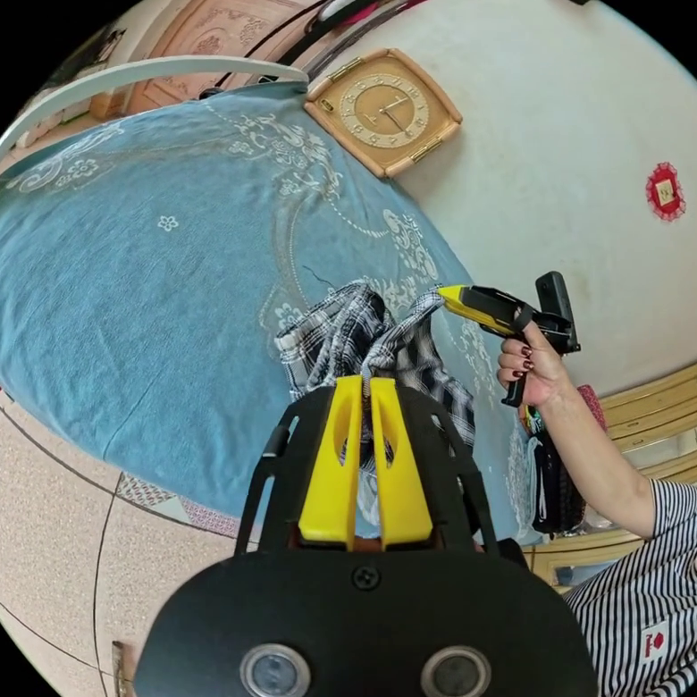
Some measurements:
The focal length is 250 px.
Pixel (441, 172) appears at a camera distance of 81 cm.
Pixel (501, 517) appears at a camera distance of 55 cm.
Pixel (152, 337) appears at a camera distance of 19 cm.
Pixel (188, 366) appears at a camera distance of 20 cm.
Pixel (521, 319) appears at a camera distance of 25 cm.
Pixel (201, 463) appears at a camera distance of 18 cm.
